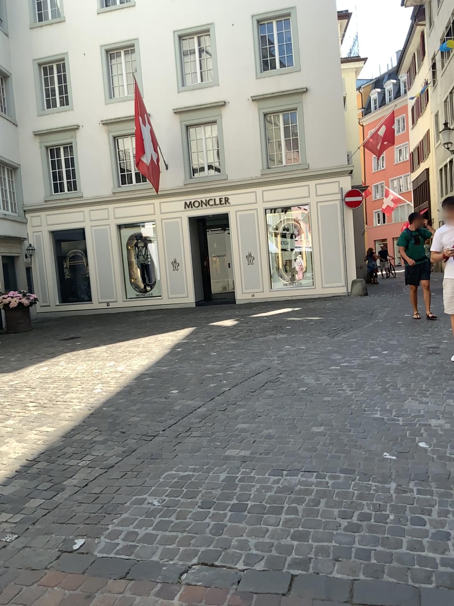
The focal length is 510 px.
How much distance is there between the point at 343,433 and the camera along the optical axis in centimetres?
366

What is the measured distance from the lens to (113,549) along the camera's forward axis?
2447 mm

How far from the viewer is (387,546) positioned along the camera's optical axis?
2248 millimetres

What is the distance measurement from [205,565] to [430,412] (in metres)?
2.36

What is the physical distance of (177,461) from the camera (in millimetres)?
3439

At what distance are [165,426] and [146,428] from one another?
0.16m

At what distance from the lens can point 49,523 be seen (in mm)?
2781

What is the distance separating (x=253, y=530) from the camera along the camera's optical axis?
2475 millimetres

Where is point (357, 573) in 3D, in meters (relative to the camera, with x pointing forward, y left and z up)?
(2.09, -0.53, -1.12)

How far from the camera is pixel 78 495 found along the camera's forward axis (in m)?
3.08

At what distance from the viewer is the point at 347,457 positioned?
323cm

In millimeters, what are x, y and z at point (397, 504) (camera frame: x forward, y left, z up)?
(2605, -873, -1045)

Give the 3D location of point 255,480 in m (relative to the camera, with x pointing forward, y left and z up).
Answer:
(3.01, -0.16, -1.07)

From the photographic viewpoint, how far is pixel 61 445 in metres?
3.98

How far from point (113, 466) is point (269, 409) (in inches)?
59.6
